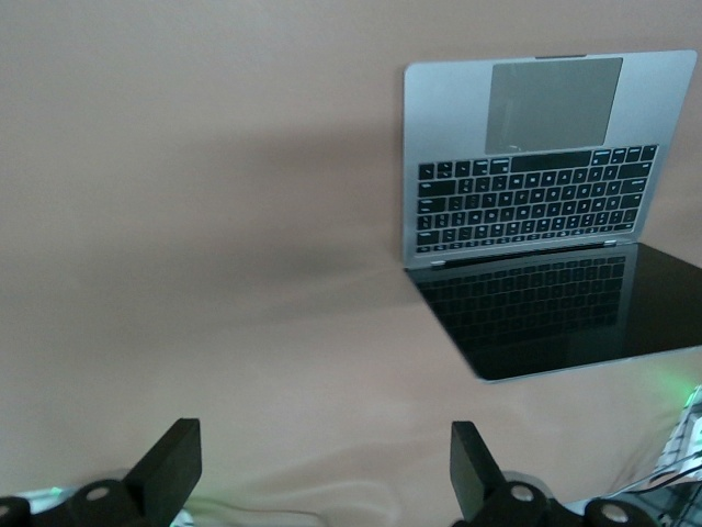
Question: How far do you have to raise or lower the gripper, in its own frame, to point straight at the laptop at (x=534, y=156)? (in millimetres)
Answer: 154 millimetres up

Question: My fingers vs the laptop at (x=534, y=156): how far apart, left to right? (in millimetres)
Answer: 197 millimetres right

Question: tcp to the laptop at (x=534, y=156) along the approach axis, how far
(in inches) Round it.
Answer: about 11 inches

